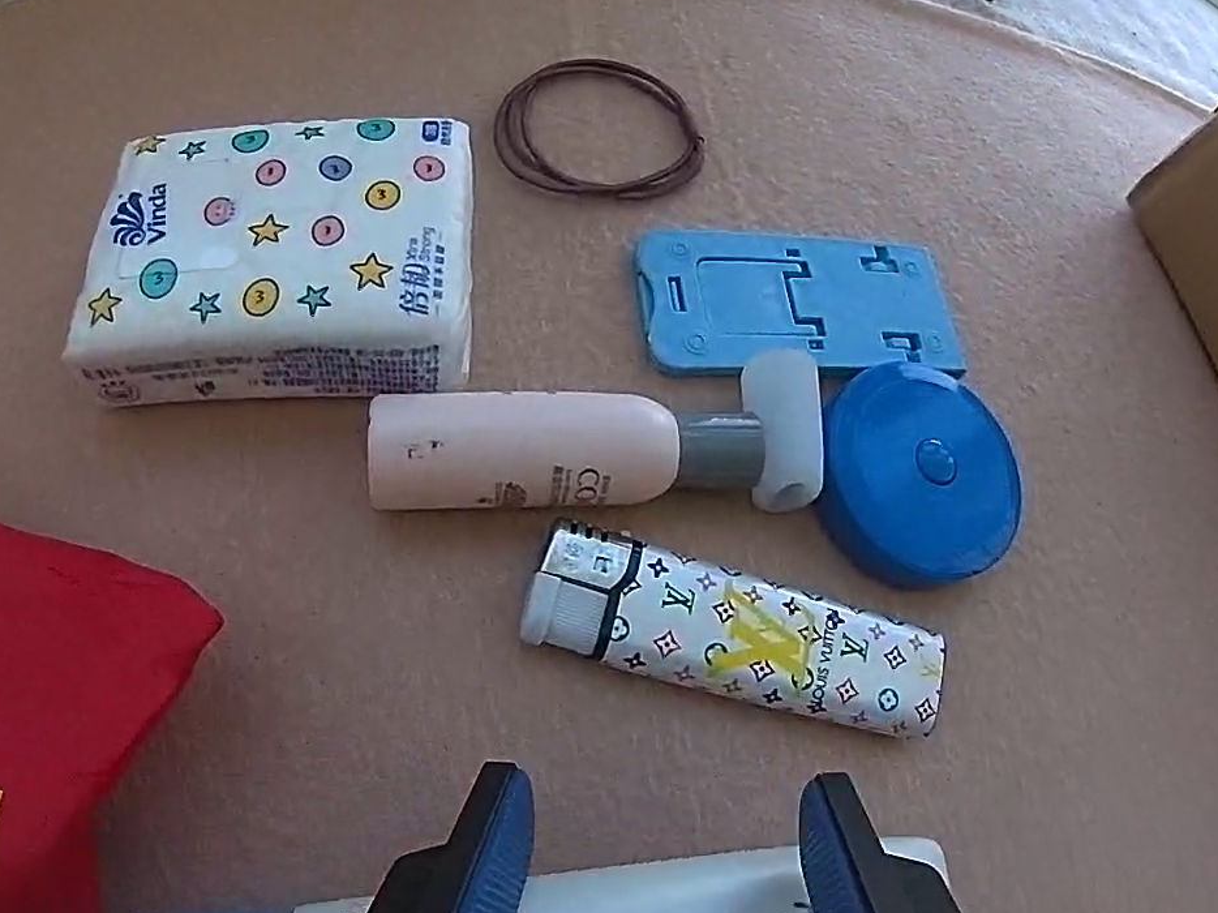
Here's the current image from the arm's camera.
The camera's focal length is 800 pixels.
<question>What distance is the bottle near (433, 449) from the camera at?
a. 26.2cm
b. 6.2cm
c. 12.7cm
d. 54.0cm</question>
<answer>c</answer>
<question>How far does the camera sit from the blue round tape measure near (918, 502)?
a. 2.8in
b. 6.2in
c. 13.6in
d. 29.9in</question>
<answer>b</answer>
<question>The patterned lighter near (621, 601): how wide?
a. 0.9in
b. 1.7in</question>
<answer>a</answer>
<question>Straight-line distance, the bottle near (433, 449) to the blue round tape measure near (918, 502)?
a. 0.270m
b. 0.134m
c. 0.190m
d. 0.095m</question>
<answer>d</answer>
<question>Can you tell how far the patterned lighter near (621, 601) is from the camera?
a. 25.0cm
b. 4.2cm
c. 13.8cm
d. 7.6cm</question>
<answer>c</answer>
